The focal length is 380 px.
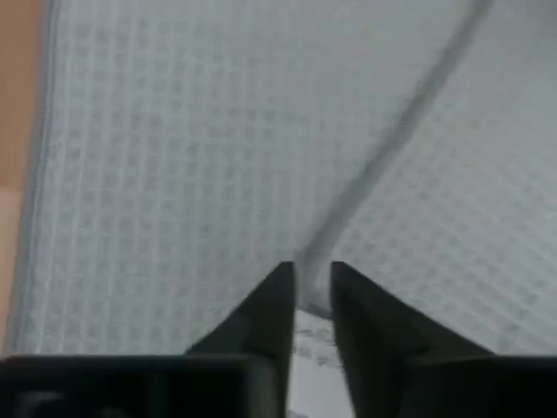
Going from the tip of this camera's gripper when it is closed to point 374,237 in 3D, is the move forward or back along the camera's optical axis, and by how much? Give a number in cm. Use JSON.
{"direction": "forward", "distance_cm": 4.1}

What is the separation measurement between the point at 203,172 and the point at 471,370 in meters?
0.116

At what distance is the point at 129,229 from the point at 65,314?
36 millimetres

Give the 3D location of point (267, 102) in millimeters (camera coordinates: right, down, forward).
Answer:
(-4, -42, 148)

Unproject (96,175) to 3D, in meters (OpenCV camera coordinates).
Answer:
(-0.065, -0.012, 0.136)

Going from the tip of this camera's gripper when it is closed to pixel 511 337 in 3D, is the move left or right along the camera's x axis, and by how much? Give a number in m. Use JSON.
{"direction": "right", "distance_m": 0.086}

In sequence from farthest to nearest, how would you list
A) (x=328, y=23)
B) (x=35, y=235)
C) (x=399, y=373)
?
(x=328, y=23) → (x=35, y=235) → (x=399, y=373)

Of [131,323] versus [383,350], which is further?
[131,323]

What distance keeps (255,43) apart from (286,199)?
0.063 meters

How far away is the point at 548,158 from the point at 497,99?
35 mm

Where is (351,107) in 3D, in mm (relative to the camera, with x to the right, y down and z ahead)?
(29, -41, 153)

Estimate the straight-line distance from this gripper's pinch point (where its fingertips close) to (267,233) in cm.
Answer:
3.9

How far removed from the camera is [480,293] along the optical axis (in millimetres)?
155

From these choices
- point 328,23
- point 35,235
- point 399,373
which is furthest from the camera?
point 328,23

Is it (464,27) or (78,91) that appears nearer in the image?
(78,91)

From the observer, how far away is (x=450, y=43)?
6.39 inches

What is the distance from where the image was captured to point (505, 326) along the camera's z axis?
0.155 m

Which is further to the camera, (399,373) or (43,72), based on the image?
(43,72)

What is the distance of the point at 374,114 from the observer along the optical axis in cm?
15.4

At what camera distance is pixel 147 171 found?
139mm

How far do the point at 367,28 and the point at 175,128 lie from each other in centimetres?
8.9

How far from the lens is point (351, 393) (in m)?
0.086

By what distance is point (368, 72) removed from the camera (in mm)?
155

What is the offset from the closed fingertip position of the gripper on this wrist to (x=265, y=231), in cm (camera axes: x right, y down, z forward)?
(-1.6, -1.0, 3.5)

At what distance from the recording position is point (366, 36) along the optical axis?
0.157 m

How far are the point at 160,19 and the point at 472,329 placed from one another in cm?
17.4

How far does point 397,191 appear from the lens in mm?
153
